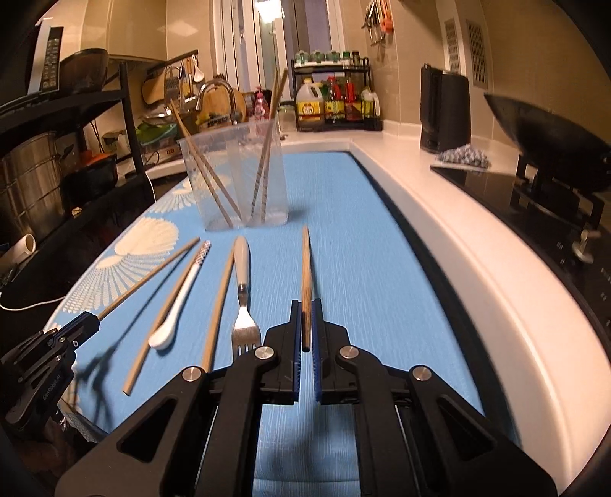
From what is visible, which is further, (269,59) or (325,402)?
(269,59)

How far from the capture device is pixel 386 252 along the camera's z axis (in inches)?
10.58

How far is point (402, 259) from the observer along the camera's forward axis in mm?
254

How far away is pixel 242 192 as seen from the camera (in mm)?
329

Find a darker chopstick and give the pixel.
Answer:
(306, 264)

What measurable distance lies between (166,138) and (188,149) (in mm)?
1101

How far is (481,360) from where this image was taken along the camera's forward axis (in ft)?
0.417

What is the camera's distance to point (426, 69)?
38.7 cm

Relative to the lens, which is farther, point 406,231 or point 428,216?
point 406,231

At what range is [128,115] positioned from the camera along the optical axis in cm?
59.7

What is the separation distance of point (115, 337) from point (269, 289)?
0.188m

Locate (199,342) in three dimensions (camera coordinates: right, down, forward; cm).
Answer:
(-9.3, 8.1, 17.9)

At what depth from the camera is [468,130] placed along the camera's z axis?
1.510ft

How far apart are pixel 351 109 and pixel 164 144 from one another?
1.057 metres

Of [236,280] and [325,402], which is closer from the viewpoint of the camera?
[325,402]

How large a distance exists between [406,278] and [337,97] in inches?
42.75

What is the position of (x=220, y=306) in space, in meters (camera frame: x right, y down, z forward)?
(-0.082, 0.054, 0.211)

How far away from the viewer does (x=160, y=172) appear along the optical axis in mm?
776
